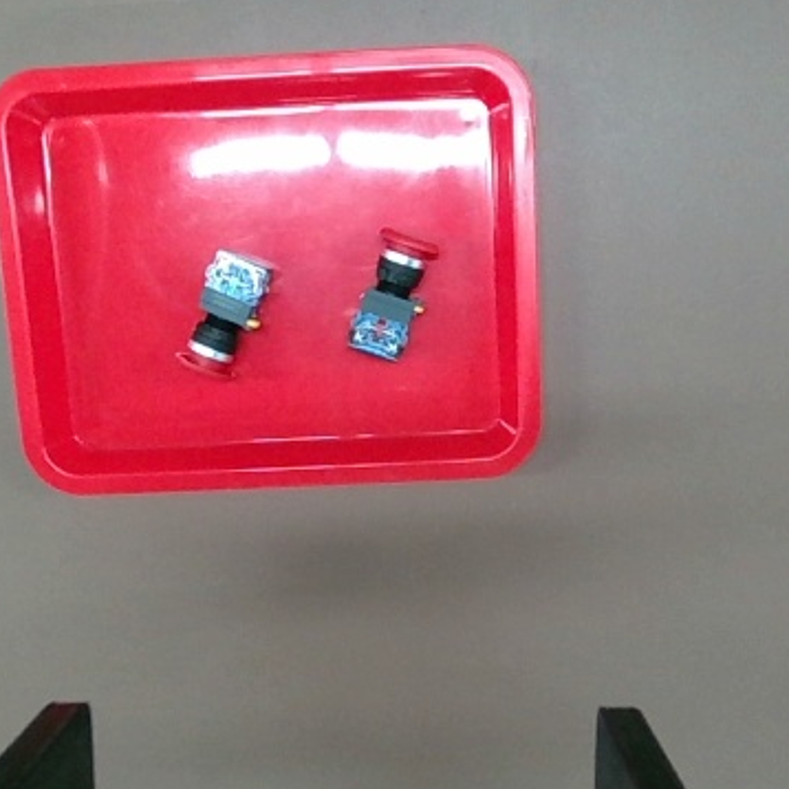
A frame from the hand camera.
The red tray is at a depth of 21.3 in.
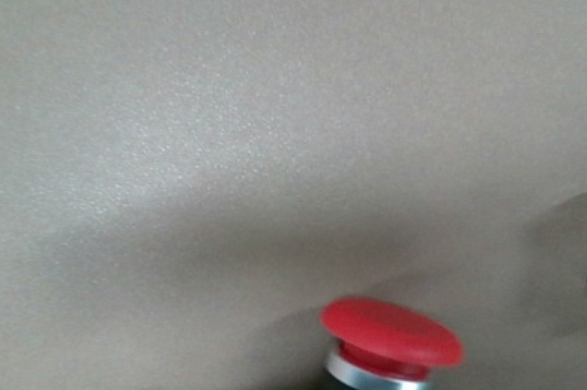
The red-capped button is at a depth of 5.7 in.
